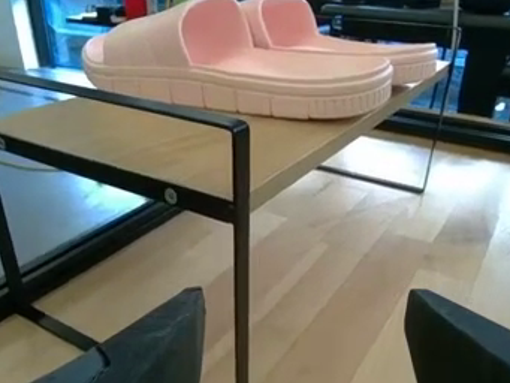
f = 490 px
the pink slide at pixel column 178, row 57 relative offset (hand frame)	6.5 cm left, 5.3 cm up, 22.5 cm forward
